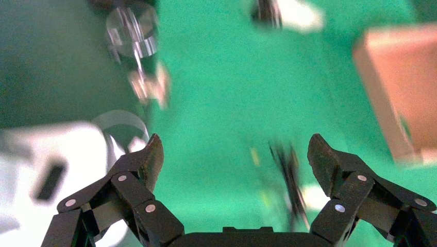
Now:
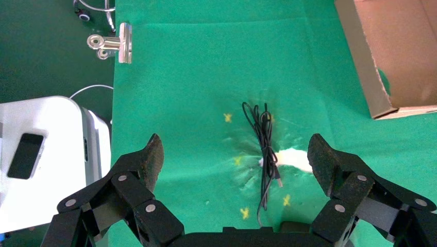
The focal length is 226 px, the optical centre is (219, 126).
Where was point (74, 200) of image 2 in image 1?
on the gripper
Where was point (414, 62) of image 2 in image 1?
[431, 105]
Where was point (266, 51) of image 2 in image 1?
[289, 95]
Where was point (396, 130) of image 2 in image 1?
[420, 173]
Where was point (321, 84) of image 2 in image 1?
[342, 126]
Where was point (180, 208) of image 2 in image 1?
hidden
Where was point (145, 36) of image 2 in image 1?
[180, 82]
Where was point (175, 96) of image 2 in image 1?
[206, 136]
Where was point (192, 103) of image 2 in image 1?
[222, 143]
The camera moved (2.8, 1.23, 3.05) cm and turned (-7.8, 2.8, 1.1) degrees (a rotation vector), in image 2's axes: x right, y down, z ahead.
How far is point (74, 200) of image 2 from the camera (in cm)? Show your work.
Same point in image 1: it moves with the camera, so can't triangulate
Estimated depth ≈ 8.8 cm
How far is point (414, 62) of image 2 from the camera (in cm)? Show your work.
Same point in image 1: (431, 105)
Lens distortion: small
With the camera's turn undone = (431, 105) rotated by (7.8, -2.8, -1.1) degrees = (415, 71)
Disparity in y = 71 - 62 = 9 px, too small to triangulate
Estimated depth ≈ 40.7 cm
